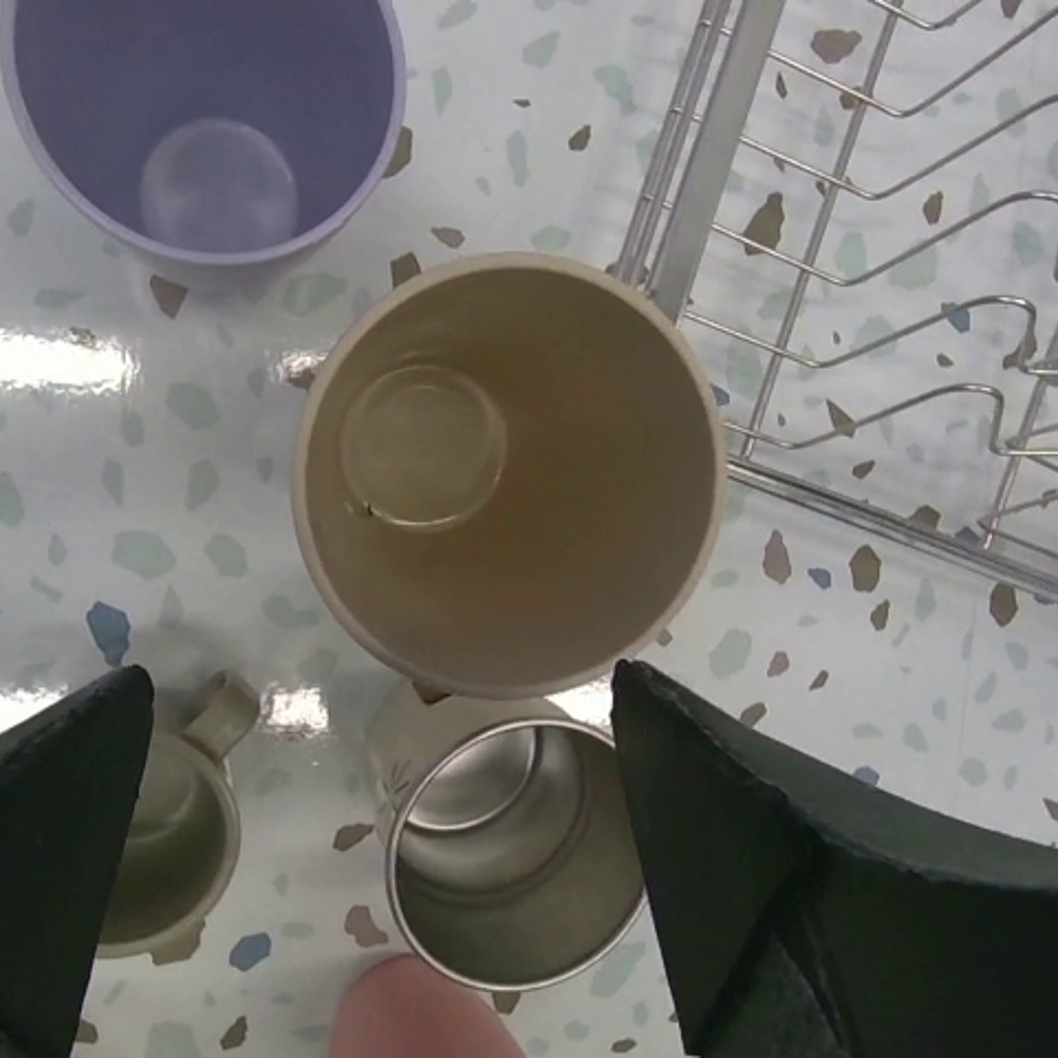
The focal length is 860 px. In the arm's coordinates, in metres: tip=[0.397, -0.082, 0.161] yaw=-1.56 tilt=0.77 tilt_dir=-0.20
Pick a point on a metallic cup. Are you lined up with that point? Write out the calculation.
Metallic cup: at (501, 810)
Where the gripper would land if lowered straight down: (374, 663)
Error right in the picture ≈ 0.066 m
Error up in the picture ≈ -0.090 m
Picture right, in the arm's axes = (cos(yaw), sin(yaw)) = (cos(-1.56), sin(-1.56)) = (0.011, -1.000)
Picture up, in the arm's axes = (-sin(yaw), cos(yaw)) = (1.000, 0.011)
Move = error right · picture right + error up · picture up = 0.066 · (0.011, -1.000) + (-0.090) · (1.000, 0.011) = (-0.089, -0.067) m
Target = tip + move = (0.397, -0.082) + (-0.089, -0.067) = (0.308, -0.149) m
Length of the move = √((-0.089)² + (-0.067)²) = 0.111 m
Lined up (within 0.02 m)? 0.111 ≥ 0.02, so no
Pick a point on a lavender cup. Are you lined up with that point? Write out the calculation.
Lavender cup: at (219, 131)
Where the gripper would land if lowered straight down: (374, 663)
Error right in the picture ≈ -0.030 m
Error up in the picture ≈ 0.138 m
Picture right, in the arm's axes = (cos(yaw), sin(yaw)) = (cos(-1.56), sin(-1.56)) = (0.011, -1.000)
Picture up, in the arm's axes = (-sin(yaw), cos(yaw)) = (1.000, 0.011)
Move = error right · picture right + error up · picture up = -0.030 · (0.011, -1.000) + 0.138 · (1.000, 0.011) = (0.138, 0.032) m
Target = tip + move = (0.397, -0.082) + (0.138, 0.032) = (0.535, -0.050) m
Length of the move = √(0.138² + 0.032²) = 0.142 m
Lined up (within 0.02 m)? 0.142 ≥ 0.02, so no
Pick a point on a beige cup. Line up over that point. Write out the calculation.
Beige cup: at (512, 463)
Where the gripper would land if lowered straight down: (374, 663)
Error right in the picture ≈ 0.061 m
Error up in the picture ≈ 0.035 m
Picture right, in the arm's axes = (cos(yaw), sin(yaw)) = (cos(-1.56), sin(-1.56)) = (0.011, -1.000)
Picture up, in the arm's axes = (-sin(yaw), cos(yaw)) = (1.000, 0.011)
Move = error right · picture right + error up · picture up = 0.061 · (0.011, -1.000) + 0.035 · (1.000, 0.011) = (0.036, -0.061) m
Target = tip + move = (0.397, -0.082) + (0.036, -0.061) = (0.433, -0.143) m
Length of the move = √(0.036² + (-0.061)²) = 0.071 m
Already lined up (within 0.02 m)? 0.071 ≥ 0.02, so no
